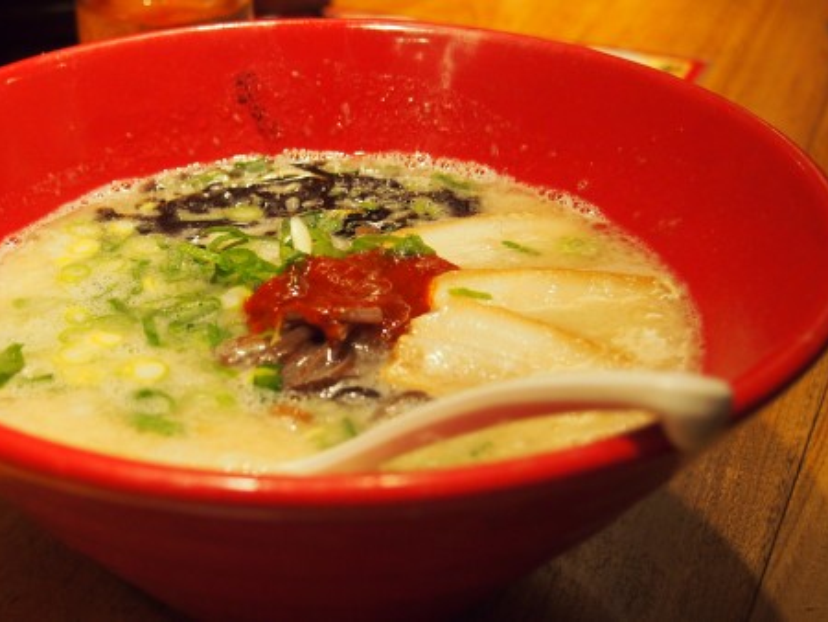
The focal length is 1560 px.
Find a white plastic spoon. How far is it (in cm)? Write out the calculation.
Pixel: (527, 400)
Edges: (276, 470), (729, 389)
Size in pixels = sqrt((729 - 276)**2 + (470 - 389)**2) = 460 px
True size ~ 8.5 cm
Distance = focal length * true size / size in pixels = 1560 * 8.5 / 460 = 28.8 cm
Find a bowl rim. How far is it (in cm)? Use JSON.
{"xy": [219, 483], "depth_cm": 27.2}
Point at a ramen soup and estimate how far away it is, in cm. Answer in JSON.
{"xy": [306, 308], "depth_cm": 37.6}
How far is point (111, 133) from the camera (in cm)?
45.6
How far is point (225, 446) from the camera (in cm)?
35.3
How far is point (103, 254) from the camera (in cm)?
43.6
